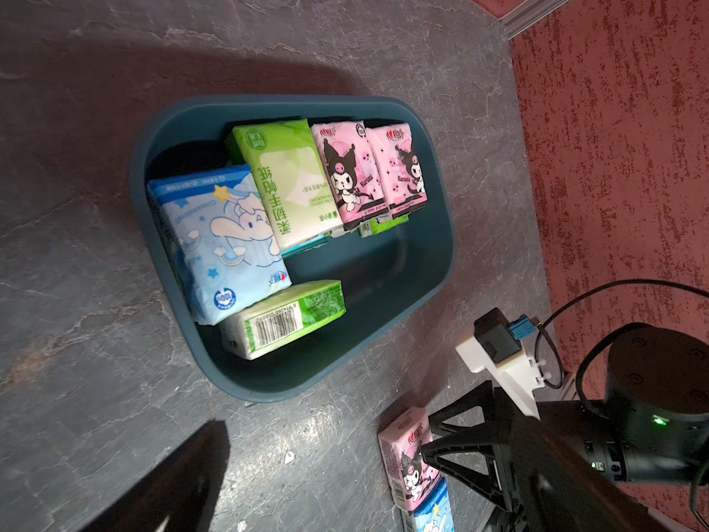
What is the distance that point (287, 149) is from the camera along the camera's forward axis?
196 mm

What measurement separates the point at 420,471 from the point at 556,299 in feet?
1.81

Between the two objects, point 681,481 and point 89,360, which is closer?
point 89,360

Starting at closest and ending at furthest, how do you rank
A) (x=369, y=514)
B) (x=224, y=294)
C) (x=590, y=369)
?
(x=224, y=294) → (x=369, y=514) → (x=590, y=369)

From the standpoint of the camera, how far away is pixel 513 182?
1.781ft

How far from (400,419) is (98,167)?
31.3cm

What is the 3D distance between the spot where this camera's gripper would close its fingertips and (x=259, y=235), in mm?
123

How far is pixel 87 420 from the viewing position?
0.17 metres

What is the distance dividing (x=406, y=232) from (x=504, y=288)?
10.29 inches

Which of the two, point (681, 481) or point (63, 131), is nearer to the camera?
point (63, 131)

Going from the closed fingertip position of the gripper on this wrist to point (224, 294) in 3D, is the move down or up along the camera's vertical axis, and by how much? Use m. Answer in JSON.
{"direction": "up", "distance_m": 0.036}

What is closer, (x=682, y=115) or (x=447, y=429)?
(x=447, y=429)

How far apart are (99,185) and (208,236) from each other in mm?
85

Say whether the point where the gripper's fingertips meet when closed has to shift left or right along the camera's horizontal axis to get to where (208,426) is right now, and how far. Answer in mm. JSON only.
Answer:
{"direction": "left", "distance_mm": 48}

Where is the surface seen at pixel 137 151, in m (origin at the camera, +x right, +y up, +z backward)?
(-0.099, 0.049, -0.142)

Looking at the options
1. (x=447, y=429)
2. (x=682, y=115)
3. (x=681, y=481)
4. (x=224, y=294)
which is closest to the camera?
(x=224, y=294)

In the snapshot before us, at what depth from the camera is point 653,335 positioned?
196 millimetres

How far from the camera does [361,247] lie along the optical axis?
302mm

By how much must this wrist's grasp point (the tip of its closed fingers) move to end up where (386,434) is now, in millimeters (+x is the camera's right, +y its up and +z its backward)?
(27, -106, -199)

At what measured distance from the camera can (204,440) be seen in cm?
8.6

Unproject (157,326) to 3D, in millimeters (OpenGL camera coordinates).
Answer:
(-124, -36, -197)

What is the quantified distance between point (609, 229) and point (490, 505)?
516mm

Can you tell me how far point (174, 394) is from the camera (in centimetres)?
20.0

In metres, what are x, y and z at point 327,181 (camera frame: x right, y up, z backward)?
(-0.019, 0.058, -0.220)

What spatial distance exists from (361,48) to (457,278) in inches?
11.34

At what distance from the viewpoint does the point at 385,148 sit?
252 mm

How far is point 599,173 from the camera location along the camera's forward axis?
555mm
